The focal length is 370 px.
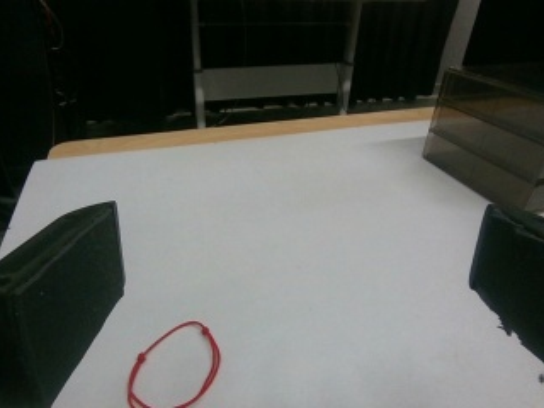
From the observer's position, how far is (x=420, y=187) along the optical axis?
380 millimetres

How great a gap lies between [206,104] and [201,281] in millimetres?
2067

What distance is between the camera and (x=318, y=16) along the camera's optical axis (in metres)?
1.972

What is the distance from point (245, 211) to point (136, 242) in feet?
0.315

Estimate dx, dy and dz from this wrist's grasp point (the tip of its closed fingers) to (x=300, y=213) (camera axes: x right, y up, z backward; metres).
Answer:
(0.018, -0.001, -0.219)

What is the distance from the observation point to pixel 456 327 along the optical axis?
23.3 centimetres

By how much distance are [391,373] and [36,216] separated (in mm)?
302

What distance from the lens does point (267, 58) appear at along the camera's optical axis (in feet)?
6.629

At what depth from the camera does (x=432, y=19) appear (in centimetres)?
237.4

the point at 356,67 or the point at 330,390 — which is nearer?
the point at 330,390

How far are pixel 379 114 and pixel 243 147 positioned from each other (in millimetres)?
279

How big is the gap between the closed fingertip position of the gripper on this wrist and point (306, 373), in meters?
0.124

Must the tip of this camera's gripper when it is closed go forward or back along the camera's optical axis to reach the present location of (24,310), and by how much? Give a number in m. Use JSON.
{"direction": "back", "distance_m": 0.056}

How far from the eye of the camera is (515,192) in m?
0.335

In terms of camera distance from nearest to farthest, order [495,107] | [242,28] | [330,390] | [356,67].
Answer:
1. [330,390]
2. [495,107]
3. [242,28]
4. [356,67]

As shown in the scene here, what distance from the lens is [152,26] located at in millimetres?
1502

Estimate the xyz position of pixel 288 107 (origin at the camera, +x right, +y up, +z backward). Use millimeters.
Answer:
(99, 600, -2314)

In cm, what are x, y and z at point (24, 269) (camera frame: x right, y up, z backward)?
(-4.2, -1.1, -6.1)

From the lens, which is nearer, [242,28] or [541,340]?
[541,340]

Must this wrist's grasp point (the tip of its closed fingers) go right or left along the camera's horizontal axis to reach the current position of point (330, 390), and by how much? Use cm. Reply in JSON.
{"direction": "right", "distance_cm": 2.5}

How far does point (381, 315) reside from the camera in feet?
0.784

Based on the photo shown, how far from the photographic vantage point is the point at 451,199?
1.185ft

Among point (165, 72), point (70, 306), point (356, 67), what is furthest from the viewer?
point (356, 67)

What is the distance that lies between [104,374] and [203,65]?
6.400ft

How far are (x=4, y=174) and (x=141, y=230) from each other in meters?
1.220

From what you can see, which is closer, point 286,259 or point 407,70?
point 286,259

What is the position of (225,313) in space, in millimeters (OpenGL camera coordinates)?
(-30, -70, -234)
